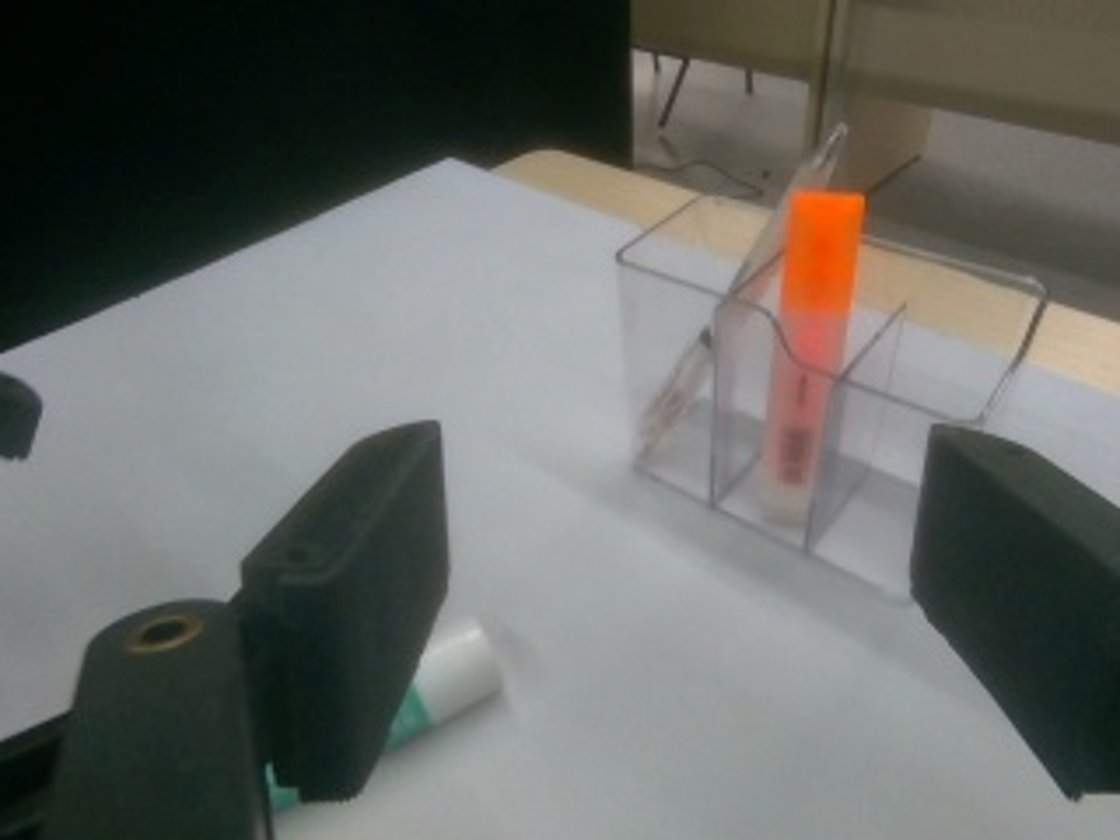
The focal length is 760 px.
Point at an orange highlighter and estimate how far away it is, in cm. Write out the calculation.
Pixel: (827, 218)
Opposite edges: (790, 524), (829, 194)
Apparent size = √((829 - 790)² + (524 - 194)²) = 332 px
True size ≈ 11.6 cm
Distance = focal length · true size / apparent size = 760 · 11.6 / 332 = 26.6 cm
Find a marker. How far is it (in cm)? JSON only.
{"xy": [456, 680], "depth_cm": 23.3}
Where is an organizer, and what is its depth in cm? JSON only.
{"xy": [943, 316], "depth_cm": 25.3}
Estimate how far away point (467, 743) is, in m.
0.239
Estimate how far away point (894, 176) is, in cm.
205.4
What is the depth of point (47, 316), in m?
0.928
